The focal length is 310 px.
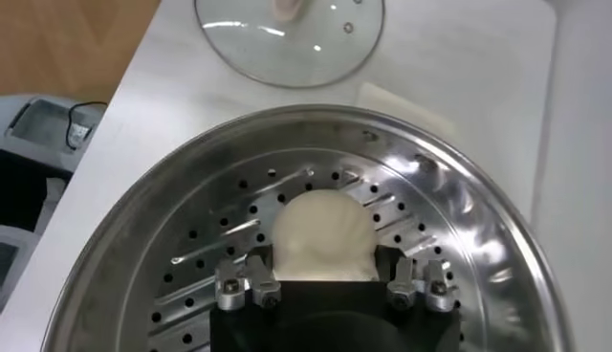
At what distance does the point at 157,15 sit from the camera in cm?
43.6

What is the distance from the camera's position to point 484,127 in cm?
46.2

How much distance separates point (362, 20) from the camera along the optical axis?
473 millimetres

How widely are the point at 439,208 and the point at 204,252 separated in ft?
0.617

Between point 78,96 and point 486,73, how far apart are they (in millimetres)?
1248

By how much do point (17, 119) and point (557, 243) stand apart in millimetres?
1258

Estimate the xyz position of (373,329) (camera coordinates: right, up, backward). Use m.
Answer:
(0.027, -0.063, -0.130)

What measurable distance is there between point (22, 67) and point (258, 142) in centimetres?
133.0

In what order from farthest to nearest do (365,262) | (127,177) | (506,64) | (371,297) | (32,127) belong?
(32,127), (506,64), (127,177), (365,262), (371,297)

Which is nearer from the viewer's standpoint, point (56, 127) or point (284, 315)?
point (284, 315)

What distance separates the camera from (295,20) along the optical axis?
45.9cm

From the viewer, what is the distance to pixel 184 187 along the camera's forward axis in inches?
8.91

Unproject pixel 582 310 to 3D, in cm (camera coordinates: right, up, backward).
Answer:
(35.4, -17.2, -40.3)

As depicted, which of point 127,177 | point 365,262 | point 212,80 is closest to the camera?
point 365,262

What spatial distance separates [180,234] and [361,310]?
0.502 feet

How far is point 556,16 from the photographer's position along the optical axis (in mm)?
525

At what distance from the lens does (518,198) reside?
0.446 m

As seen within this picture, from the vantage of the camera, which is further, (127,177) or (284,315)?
(127,177)

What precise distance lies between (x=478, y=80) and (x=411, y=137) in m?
0.348

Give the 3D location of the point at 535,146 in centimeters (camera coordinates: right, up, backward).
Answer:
(34.1, 4.6, -46.8)

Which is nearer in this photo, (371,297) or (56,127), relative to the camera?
(371,297)

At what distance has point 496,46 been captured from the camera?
496mm

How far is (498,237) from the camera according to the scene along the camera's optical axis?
0.211 metres
